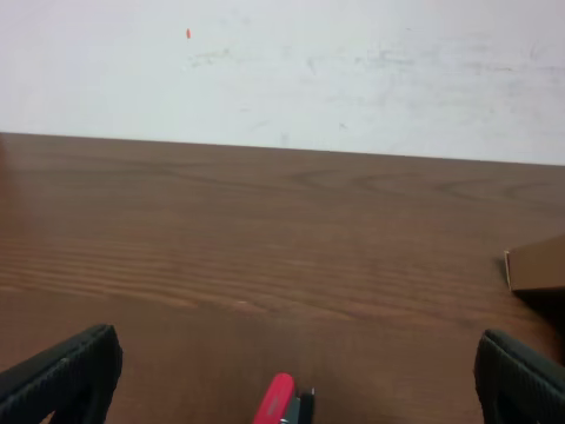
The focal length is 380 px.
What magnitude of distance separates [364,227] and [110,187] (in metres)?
0.34

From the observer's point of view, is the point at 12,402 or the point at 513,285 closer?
the point at 12,402

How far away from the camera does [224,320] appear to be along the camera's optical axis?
32.2cm

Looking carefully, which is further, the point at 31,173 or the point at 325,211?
the point at 31,173

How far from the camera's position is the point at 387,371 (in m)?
0.28

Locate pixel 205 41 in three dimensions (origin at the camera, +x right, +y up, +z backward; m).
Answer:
(-0.111, 0.246, -0.555)

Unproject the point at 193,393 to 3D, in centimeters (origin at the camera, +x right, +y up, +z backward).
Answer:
(-6.1, -12.6, -26.6)

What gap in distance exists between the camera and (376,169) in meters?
0.57

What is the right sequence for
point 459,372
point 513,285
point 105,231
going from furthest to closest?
point 105,231 → point 513,285 → point 459,372

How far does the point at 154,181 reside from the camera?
0.53 metres

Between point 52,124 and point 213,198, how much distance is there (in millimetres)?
369

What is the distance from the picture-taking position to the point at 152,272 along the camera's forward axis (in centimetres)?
37.2

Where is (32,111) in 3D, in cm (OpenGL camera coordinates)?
(-41.8, 16.8, -64.8)

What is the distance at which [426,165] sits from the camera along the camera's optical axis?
0.58 meters

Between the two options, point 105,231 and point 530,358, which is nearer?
point 530,358

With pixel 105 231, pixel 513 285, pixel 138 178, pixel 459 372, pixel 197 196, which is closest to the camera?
pixel 459 372

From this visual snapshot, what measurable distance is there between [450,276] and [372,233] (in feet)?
0.31

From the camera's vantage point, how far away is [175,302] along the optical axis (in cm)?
33.9

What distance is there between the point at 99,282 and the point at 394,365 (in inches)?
10.67

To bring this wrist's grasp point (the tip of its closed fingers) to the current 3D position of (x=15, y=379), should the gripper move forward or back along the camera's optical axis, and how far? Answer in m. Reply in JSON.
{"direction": "back", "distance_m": 0.029}

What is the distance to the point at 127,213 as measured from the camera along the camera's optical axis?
1.511 feet

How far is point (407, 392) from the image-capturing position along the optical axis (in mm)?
266

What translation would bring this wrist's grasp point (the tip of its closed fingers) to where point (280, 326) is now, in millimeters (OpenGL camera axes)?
(-3, -61, -221)

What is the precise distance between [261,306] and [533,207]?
1.246ft

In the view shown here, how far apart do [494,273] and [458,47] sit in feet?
1.06

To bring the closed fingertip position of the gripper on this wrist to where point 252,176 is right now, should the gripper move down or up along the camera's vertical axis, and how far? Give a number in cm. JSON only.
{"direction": "up", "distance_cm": 8.5}

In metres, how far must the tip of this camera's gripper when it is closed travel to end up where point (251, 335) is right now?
0.23
